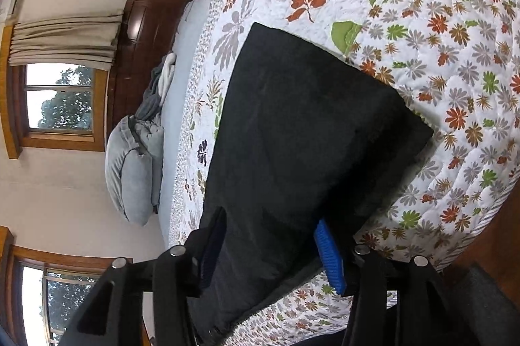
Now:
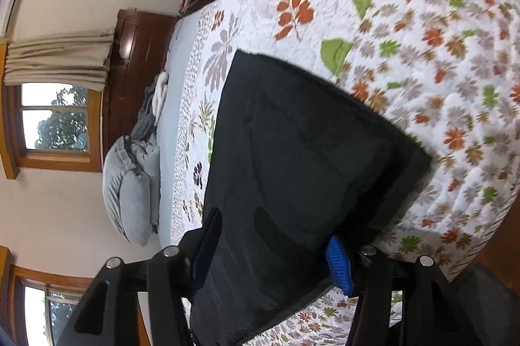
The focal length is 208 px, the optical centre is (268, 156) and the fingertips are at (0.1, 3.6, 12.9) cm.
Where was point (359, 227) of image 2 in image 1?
[357, 205]
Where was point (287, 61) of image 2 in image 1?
[299, 37]
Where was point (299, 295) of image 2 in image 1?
[299, 264]
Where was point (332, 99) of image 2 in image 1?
[342, 65]
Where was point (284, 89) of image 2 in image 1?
[297, 55]
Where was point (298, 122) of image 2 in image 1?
[310, 81]
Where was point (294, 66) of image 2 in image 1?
[306, 41]
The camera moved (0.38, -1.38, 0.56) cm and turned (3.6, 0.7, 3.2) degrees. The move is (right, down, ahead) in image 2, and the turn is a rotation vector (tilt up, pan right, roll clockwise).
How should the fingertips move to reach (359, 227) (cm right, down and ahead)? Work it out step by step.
Same point in image 1: (357, 205)
Lens distortion: too large to triangulate
Estimated depth ≈ 11.9 cm
Right of the camera ≈ 5.9 cm
Down from the camera ≈ 4.6 cm
Offset = (right, down, depth) − fingertips = (5.9, 4.6, 11.9) − (0.1, 3.6, 12.9) = (5.8, 1.0, -1.0) cm
Is that point where the fingertips would close? no
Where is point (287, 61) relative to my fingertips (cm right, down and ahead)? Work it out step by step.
Same point in image 1: (299, 37)
Lens distortion: too large to triangulate
Estimated depth ≈ 18.3 cm
Right of the camera ≈ 1.8 cm
Down from the camera ≈ -9.0 cm
Offset = (right, down, depth) − fingertips = (1.8, -9.0, 18.3) − (0.1, 3.6, 12.9) = (1.7, -12.6, 5.4) cm
Is that point where the fingertips would close? no
